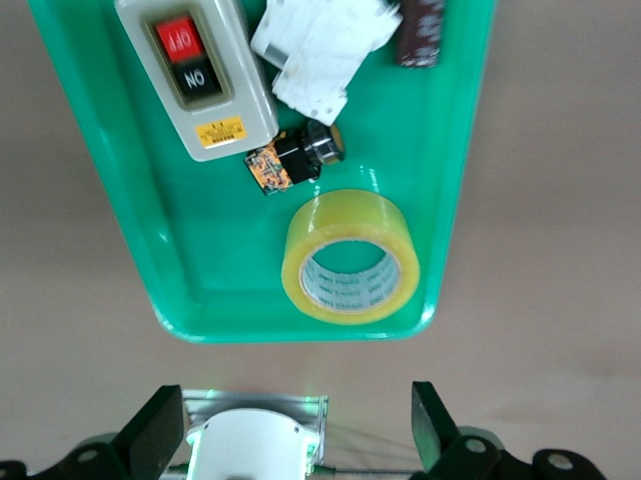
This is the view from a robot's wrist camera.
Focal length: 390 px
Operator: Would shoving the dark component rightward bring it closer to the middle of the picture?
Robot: No.
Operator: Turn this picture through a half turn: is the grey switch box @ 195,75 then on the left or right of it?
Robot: Right.
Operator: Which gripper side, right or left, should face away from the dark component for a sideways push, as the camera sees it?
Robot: Left.
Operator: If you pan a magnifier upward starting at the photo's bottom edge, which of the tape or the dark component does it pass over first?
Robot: The tape.
